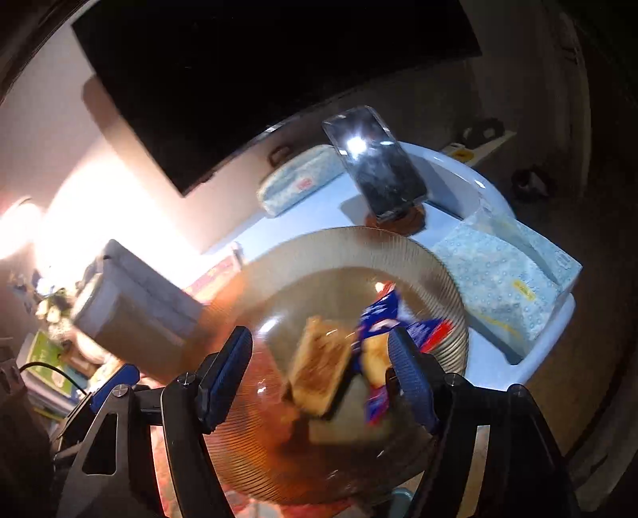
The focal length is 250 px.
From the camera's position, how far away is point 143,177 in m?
0.418

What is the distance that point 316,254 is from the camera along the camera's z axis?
277 millimetres

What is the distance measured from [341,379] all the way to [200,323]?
6.48 inches

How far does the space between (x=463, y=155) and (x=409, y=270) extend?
2.184 ft

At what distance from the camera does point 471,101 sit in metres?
0.599

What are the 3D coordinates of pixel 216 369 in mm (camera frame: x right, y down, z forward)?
(-37, 39, 80)

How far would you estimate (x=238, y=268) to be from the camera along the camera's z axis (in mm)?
419

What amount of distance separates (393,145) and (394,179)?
0.160 feet

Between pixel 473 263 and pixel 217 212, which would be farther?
pixel 217 212

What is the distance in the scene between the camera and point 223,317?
26.1 centimetres

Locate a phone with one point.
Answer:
[375,163]

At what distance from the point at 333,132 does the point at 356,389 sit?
0.988 ft

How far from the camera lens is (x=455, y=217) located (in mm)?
283

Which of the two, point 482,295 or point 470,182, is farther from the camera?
point 470,182

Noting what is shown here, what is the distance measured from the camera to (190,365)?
0.223 m

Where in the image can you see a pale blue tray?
(450, 167)

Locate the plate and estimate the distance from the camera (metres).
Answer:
[438,279], 0.179 metres

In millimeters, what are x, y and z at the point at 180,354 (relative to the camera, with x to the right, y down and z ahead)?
(-155, 102, 233)

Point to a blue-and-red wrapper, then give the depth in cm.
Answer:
(382,314), 20.0 cm

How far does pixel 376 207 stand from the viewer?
270mm

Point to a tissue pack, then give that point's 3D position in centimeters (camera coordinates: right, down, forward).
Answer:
(498,287), at (14.3, 1.8, 15.3)

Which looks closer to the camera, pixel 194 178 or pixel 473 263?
pixel 473 263
